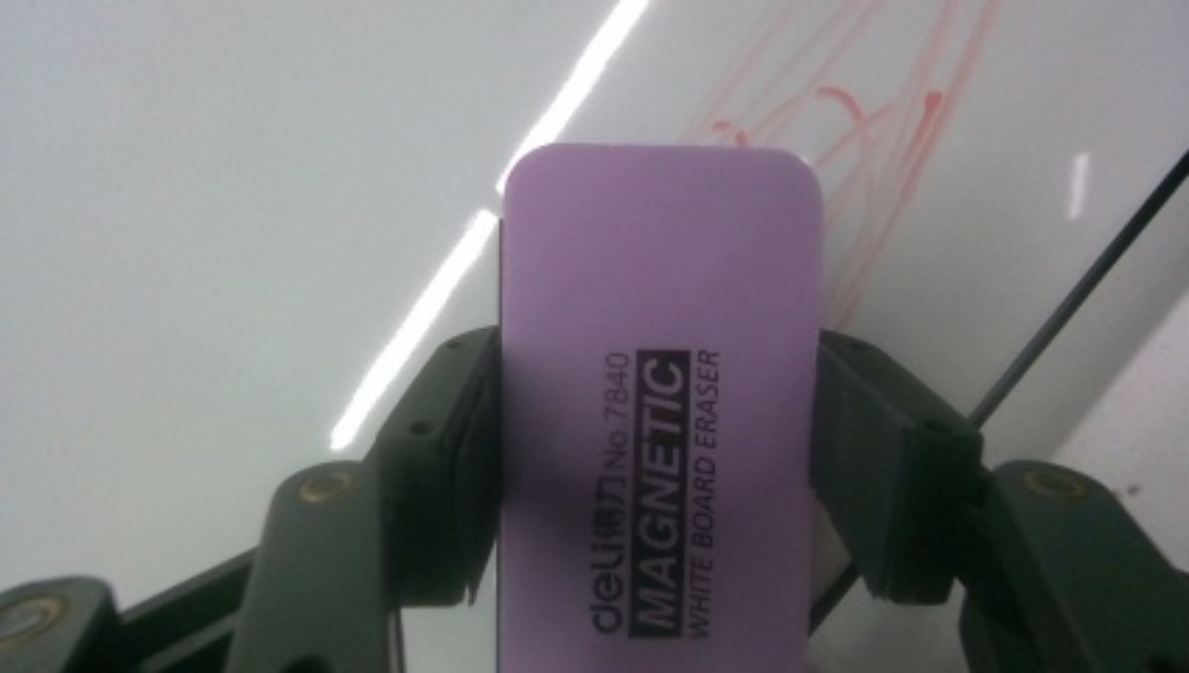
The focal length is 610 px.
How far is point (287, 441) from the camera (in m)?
0.126
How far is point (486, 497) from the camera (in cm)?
7.8
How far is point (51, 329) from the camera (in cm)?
12.9
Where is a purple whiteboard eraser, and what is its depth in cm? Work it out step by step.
Position in the image: (663, 273)
Opposite edges: (507, 408), (810, 411)
Size in pixels = √((810 - 507)² + (411 - 408)²) = 303 px
Actual size ≈ 4.2 cm
Distance from the camera = focal length · actual size / size in pixels = 610 · 4.2 / 303 = 8.5 cm
